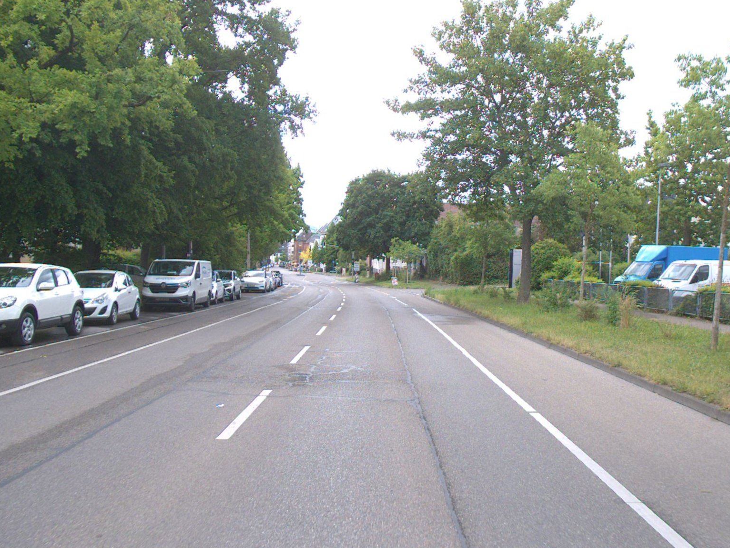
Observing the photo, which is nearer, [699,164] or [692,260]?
[699,164]

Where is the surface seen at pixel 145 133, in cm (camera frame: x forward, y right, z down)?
(2859, -801, -490)

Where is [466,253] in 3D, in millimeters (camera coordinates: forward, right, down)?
(75894, 10040, -1945)

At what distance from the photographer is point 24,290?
52.5 ft

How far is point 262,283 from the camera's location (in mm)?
56726

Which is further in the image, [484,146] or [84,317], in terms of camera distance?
[484,146]

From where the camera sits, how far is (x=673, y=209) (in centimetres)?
4546

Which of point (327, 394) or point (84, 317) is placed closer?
point (327, 394)

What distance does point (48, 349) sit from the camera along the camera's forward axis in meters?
15.8

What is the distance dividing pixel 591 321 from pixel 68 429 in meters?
15.6

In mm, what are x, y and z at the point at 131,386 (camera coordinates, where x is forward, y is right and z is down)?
(10497, -3127, 1441)

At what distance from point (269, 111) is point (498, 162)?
16.6 m

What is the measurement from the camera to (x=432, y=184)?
3108 centimetres

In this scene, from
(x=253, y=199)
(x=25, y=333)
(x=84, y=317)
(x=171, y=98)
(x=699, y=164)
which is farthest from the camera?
(x=253, y=199)

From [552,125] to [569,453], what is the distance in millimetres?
25696

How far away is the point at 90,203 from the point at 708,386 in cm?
2385

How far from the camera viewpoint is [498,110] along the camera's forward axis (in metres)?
30.3

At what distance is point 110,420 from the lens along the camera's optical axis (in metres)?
8.12

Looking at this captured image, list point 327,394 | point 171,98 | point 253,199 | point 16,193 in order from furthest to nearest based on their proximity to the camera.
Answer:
1. point 253,199
2. point 16,193
3. point 171,98
4. point 327,394

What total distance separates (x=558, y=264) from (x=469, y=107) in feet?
64.0

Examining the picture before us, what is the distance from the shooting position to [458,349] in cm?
1605

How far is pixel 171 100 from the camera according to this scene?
23.2 m

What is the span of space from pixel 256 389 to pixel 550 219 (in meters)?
18.6
